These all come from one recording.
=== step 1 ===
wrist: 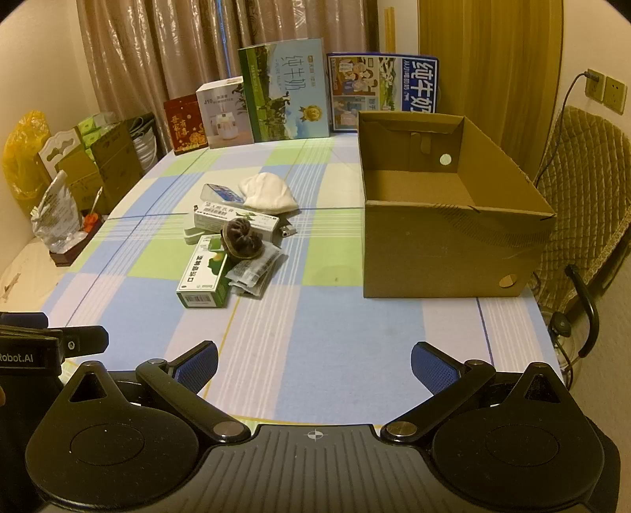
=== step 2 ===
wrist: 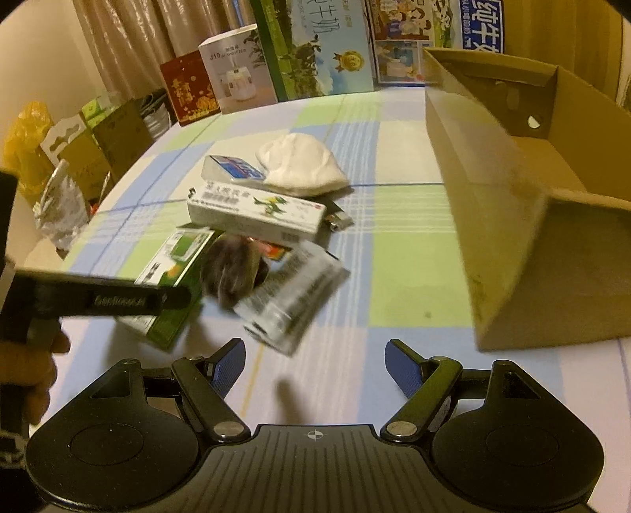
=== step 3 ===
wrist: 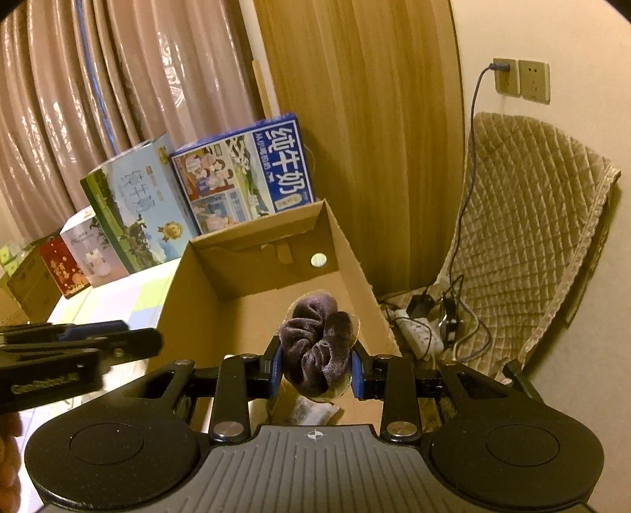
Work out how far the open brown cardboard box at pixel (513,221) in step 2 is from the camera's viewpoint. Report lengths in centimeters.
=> Around 11.5 centimeters.
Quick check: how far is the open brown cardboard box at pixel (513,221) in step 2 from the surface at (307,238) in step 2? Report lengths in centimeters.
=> 17.3 centimeters
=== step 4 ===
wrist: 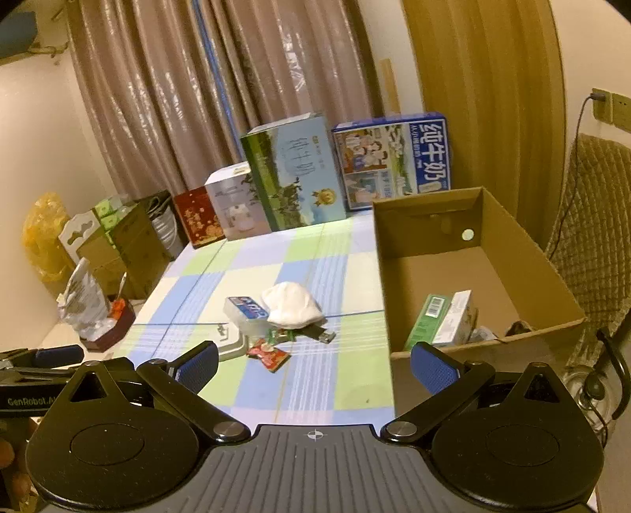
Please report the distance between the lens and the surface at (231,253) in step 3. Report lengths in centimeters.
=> I'd say 43.2 centimeters.
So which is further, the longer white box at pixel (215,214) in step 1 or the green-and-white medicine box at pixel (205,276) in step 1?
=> It's the longer white box.
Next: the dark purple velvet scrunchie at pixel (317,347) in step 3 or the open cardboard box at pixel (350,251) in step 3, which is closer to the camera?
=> The nearer one is the dark purple velvet scrunchie.
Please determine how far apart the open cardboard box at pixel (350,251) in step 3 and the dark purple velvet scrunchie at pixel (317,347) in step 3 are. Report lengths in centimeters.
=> Straight line: 20.1 centimeters.
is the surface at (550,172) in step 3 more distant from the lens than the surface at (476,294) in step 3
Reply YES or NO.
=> NO.
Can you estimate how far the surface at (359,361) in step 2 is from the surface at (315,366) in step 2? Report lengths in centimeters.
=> 3.1 centimeters
